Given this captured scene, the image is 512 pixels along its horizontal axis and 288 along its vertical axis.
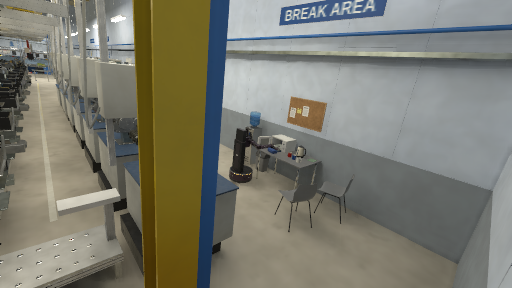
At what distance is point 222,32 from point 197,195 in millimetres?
575

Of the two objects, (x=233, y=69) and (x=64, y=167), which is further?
(x=233, y=69)

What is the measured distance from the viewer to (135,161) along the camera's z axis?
119.94 inches

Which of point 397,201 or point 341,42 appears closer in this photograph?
point 397,201

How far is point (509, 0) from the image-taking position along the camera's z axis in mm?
2587

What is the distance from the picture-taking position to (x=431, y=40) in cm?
313.5

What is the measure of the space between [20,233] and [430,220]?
18.616ft

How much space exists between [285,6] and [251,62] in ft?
4.914

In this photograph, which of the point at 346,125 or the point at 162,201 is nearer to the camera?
the point at 162,201

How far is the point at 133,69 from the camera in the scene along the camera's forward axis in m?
2.551

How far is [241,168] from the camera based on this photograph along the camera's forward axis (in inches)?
187.31

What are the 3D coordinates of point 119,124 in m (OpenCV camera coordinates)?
(-2.089, -0.298, 3.426)

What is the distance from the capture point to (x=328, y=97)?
14.314 ft

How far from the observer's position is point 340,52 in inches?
153.25

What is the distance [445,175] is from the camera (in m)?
3.201

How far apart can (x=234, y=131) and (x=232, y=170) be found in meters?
2.082

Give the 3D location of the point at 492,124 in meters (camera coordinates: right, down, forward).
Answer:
(2.963, -0.244, 2.804)

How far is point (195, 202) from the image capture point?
0.814 metres

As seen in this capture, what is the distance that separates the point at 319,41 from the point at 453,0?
1.970 m

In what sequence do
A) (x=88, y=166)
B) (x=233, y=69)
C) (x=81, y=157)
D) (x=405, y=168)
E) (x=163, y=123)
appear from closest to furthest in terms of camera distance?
(x=163, y=123)
(x=405, y=168)
(x=88, y=166)
(x=81, y=157)
(x=233, y=69)

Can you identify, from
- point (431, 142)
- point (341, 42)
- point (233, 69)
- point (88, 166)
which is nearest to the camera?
point (431, 142)

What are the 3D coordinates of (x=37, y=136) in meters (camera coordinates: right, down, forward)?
(-5.938, -0.204, 6.083)

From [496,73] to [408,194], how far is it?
1930mm
